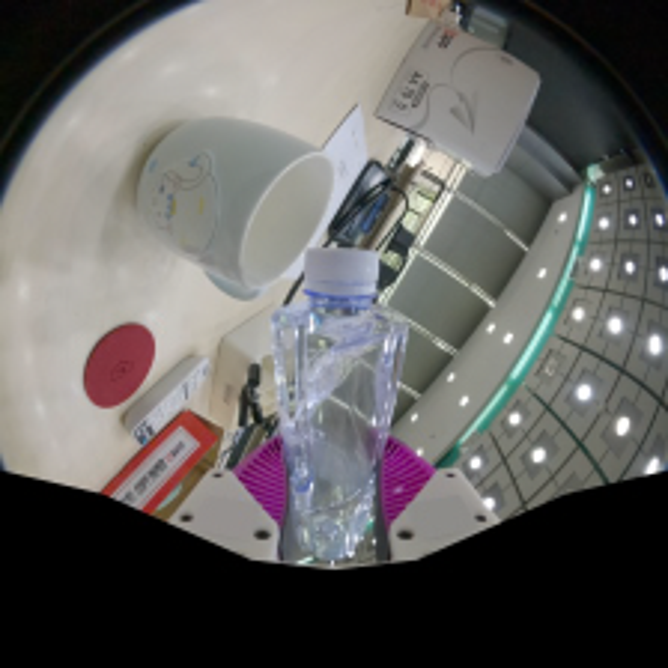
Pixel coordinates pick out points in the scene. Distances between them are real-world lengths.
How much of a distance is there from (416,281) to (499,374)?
8.139ft

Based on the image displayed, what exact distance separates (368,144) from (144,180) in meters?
0.438

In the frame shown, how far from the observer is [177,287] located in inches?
8.02

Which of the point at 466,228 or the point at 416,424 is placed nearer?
the point at 466,228

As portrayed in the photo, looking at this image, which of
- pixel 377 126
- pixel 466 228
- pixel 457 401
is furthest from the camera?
pixel 466 228

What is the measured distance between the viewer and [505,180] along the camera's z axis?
136.75 inches

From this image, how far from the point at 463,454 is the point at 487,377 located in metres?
1.236

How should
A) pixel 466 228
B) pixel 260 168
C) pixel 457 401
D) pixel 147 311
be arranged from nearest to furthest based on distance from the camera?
pixel 260 168 < pixel 147 311 < pixel 457 401 < pixel 466 228

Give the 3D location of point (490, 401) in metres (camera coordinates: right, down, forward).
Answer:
(2.117, 0.936, 3.015)

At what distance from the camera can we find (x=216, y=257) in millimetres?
102

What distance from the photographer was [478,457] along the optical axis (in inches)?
100.21

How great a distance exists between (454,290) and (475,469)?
3.410m

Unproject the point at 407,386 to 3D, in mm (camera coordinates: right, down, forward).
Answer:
(1642, 1232, 5759)

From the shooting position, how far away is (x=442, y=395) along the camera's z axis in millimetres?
4608

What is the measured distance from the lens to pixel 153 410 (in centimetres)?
21.5

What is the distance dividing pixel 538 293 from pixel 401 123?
3.999 m

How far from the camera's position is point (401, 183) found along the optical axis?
145.0 centimetres

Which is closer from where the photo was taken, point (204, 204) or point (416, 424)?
point (204, 204)

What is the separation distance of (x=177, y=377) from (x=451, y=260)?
16.652ft

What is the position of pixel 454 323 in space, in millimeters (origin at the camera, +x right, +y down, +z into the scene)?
(2437, -185, 4947)

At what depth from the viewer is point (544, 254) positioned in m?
3.164

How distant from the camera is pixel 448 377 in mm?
4815

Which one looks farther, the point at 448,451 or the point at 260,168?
the point at 448,451
